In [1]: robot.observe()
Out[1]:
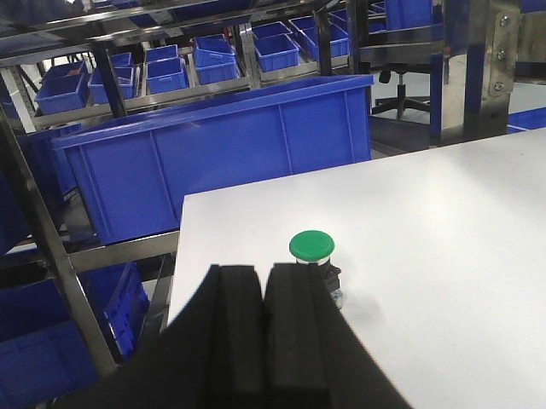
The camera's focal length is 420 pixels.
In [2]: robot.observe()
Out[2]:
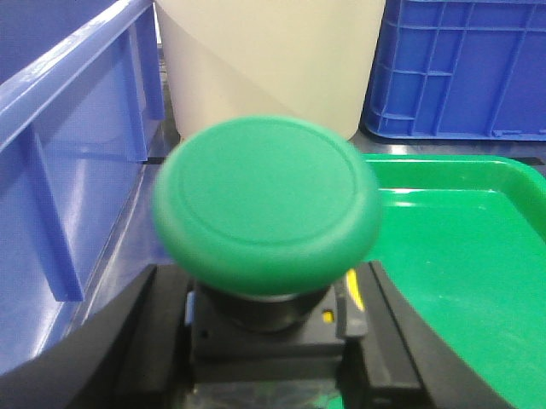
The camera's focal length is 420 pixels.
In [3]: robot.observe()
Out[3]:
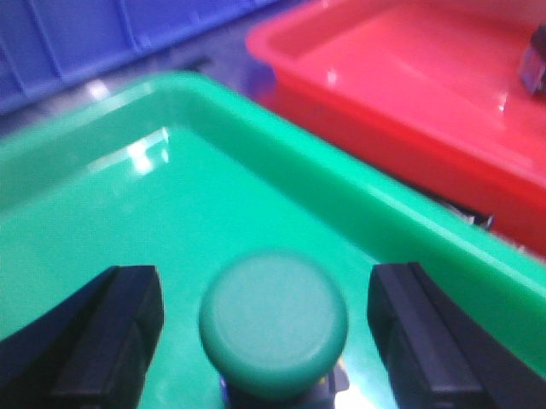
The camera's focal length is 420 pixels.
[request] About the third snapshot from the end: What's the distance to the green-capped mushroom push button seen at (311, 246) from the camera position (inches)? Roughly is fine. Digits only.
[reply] 13
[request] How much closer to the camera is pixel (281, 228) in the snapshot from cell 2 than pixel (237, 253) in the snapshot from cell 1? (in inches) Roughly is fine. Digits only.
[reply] 16
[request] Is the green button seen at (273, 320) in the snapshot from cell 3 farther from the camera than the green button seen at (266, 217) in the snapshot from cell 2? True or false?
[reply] True
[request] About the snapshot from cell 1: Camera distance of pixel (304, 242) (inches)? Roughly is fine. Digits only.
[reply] 14
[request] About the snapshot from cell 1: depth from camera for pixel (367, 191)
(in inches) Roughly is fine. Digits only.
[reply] 22
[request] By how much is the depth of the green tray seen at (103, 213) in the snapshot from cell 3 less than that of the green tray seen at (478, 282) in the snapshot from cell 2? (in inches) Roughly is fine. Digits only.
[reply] 3
